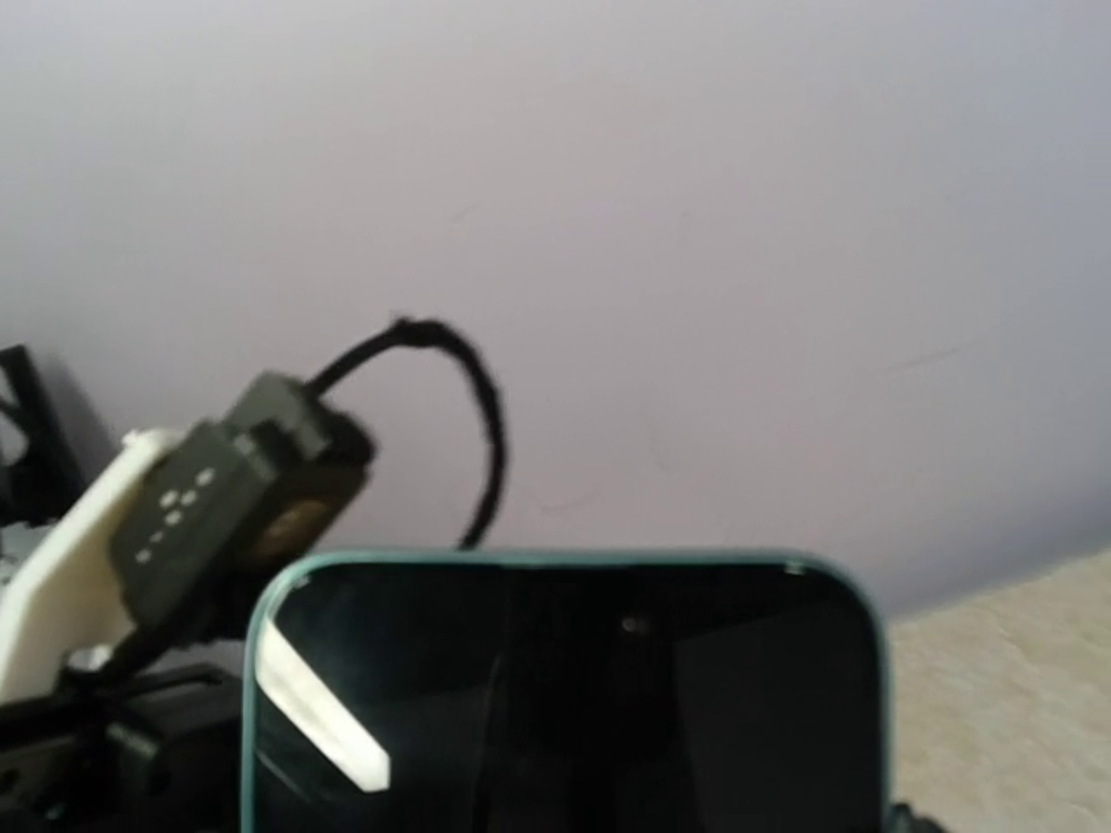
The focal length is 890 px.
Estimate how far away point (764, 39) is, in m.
0.484
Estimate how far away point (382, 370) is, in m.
0.526
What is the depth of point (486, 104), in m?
0.476
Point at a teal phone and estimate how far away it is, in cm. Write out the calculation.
Position in the image: (438, 693)
Endpoints: (245, 692), (884, 692)
Apparent size = 884 - 245 = 639 px
Physical size ~ 6.9 cm
Depth = focal length * physical size / apparent size = 890 * 6.9 / 639 = 9.6 cm
